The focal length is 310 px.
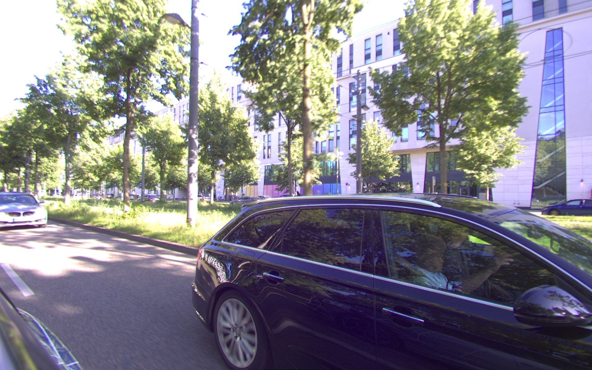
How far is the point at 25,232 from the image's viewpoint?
12.0 m

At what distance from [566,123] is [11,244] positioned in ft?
141

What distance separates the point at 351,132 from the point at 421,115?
28.1m

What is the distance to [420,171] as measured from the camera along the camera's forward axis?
1586 inches

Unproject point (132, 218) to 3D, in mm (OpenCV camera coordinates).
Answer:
(-6143, 1301, 11860)

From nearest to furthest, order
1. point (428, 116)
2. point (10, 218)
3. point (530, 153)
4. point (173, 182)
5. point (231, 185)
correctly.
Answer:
point (10, 218), point (428, 116), point (530, 153), point (231, 185), point (173, 182)

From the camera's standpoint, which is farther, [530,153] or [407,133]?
[407,133]

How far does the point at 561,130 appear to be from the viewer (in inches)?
1330

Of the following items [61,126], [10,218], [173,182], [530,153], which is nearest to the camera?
[10,218]

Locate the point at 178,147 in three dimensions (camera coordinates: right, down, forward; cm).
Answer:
(-1098, -340, 2978)

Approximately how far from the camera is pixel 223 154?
2756 cm

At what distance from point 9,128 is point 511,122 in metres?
34.8

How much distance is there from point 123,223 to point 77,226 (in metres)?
3.27

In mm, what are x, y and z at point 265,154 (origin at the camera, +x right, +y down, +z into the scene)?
(-5047, -5664, 59857)

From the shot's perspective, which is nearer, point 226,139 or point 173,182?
point 226,139

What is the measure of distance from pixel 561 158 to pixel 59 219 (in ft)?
149

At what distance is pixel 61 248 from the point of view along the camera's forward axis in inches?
321

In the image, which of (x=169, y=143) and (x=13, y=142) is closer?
(x=13, y=142)

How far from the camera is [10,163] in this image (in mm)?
32186

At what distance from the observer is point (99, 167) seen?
4605 cm

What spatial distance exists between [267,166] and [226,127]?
3088cm

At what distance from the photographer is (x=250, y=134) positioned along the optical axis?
100 ft

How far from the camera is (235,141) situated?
106 ft
